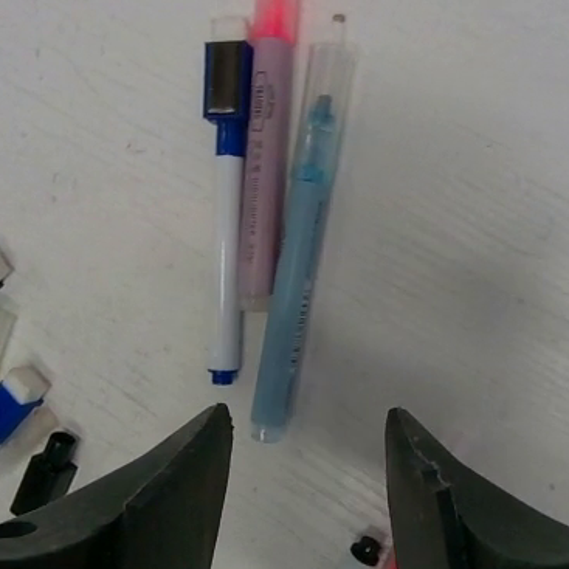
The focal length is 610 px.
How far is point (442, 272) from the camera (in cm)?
18.0
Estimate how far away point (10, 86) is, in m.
0.212
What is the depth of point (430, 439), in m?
0.123
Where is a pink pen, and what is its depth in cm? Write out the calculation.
Position in the image: (275, 27)
Edge pixels: (248, 139), (287, 142)
Size in pixels = √((287 - 248)² + (142 - 139)²) = 39 px
Physical size ≈ 1.1 cm
Distance = focal length × physical size / size in pixels = 610 × 1.1 / 39 = 17.2 cm
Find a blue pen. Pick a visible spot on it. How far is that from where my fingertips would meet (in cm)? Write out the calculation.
Where the fingertips would meet: at (306, 421), depth ≈ 14.9 cm
Blue pen: at (334, 58), depth ≈ 17.7 cm
Forward = object depth - fingertip depth = 17.7 - 14.9 = 2.8 cm
Right of the fingertips ≈ 0.7 cm
Down from the fingertips ≈ -10.3 cm
Straight-line distance = √(forward² + right² + down²) = √(2.8² + 0.7² + (-10.3)²) = 10.7 cm
